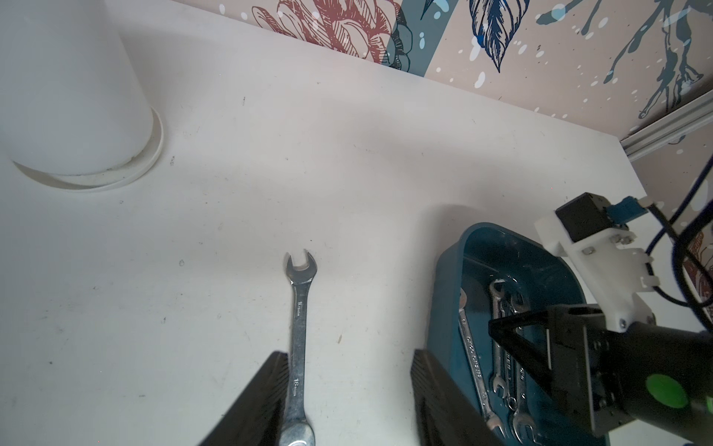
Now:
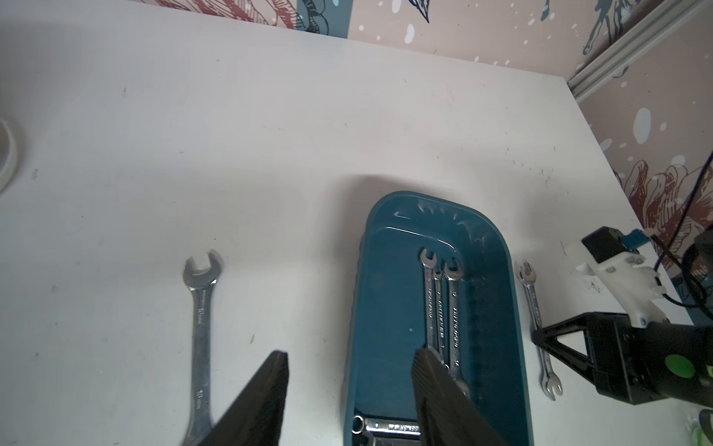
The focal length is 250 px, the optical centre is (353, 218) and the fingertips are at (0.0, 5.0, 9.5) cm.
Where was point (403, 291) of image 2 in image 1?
[473, 318]
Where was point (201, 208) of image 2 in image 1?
[301, 211]
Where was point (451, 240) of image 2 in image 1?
[517, 276]
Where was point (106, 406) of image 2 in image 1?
[217, 378]
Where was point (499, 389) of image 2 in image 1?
[568, 431]
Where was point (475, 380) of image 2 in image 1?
[543, 418]
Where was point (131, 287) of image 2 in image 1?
[242, 272]
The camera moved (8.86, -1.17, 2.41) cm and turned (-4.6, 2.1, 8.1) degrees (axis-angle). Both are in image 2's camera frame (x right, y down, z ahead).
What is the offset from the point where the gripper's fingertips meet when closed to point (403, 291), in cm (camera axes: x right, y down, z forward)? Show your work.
Same point in image 1: (473, 318)
Lens distortion: small
Corrected for the turn = (473, 318) rotated by (4.6, -2.1, -8.1) degrees = (470, 278)
Parallax in x = 470 - 403 = 67 px
Pixels from centre = 470 - 353 = 117 px
Depth = (focal length * move right - pixels from centre * move ahead) / parallax = (250 * 8.86 - 117 * 2.41) / 67 = (2215 - 281.97) / 67 = 1933.03 / 67 = 28.9 cm
Right of the camera ~ 5.9 cm
Down from the camera ~ 7.9 cm
From the fingertips = (right, down, depth) - fingertips = (5.9, 7.9, 28.9) - (0.0, 5.0, 9.5) = (5.9, 2.9, 19.4) cm
Between the fingers? no
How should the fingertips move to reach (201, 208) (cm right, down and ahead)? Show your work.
Same point in image 1: (301, 211)
Lens distortion: small
Corrected for the turn = (301, 211) rotated by (4.6, -2.1, -8.1) degrees = (289, 199)
Parallax in x = 289 - 201 = 88 px
Pixels from centre = 289 - 353 = -64 px
Depth = (focal length * move right - pixels from centre * move ahead) / parallax = (250 * 8.86 - (-64) * 2.41) / 88 = (2215 - (-154.24)) / 88 = 2369.24 / 88 = 26.9 cm
Right of the camera = (x - centre x) * depth / focal length = (201 - 353) * 26.9 / 250 = -16.4 cm
Down from the camera = (y - centre y) * depth / focal length = (208 - 218) * 26.9 / 250 = -1.1 cm
From the fingertips = (right, down, depth) - fingertips = (-16.4, -1.1, 26.9) - (0.0, 5.0, 9.5) = (-16.4, -6.1, 17.4) cm
Between the fingers? no
